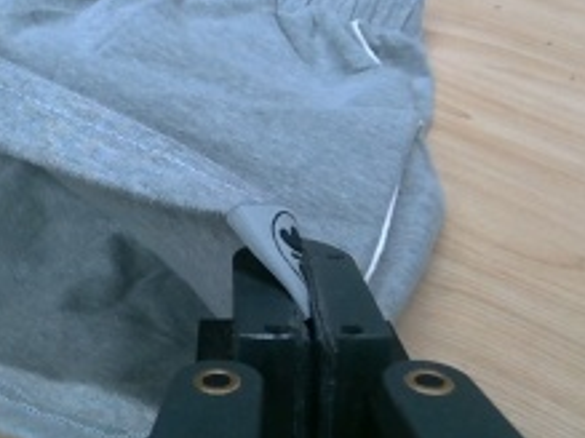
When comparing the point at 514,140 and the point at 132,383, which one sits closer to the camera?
the point at 132,383

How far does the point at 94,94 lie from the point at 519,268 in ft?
0.663

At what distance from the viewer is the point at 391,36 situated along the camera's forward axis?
1.034 ft

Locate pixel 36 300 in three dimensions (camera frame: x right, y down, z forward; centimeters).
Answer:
(-9.6, 3.0, 20.7)

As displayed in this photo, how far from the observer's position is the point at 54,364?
0.636 ft

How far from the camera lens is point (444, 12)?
1.208ft

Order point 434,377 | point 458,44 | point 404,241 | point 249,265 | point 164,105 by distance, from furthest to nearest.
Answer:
point 458,44, point 164,105, point 404,241, point 249,265, point 434,377

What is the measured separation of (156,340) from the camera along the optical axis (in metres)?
0.199

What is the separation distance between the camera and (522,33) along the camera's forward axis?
357 mm

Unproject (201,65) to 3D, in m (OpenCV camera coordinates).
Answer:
(-0.046, -0.077, 0.292)

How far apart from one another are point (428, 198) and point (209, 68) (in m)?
0.125

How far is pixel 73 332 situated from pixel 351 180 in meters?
0.129

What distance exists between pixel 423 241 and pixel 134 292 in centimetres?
11.7

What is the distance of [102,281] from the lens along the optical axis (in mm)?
210

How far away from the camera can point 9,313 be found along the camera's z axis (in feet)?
0.667

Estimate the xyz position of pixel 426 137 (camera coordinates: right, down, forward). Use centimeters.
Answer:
(6.3, -3.9, 28.9)

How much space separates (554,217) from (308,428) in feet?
0.709

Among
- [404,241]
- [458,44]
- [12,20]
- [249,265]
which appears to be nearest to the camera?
[249,265]

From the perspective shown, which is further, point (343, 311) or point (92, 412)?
point (92, 412)

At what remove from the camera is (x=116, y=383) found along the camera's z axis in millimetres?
191

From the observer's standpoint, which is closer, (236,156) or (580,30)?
(236,156)

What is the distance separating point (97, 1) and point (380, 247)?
21.1cm

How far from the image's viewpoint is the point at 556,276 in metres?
0.244
